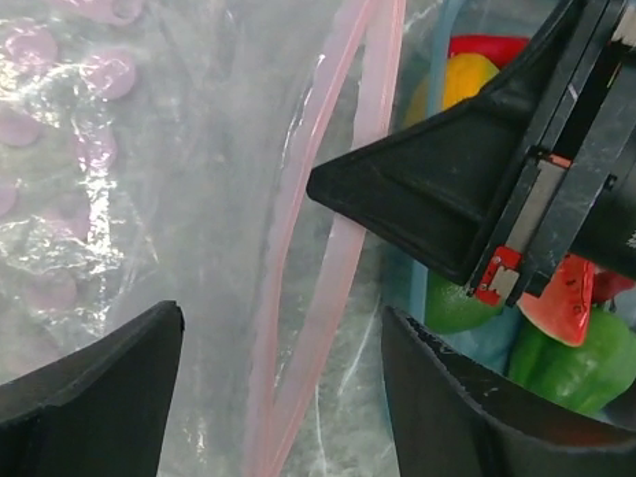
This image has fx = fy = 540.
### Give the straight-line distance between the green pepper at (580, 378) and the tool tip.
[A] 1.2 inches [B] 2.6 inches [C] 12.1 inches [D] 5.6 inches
C

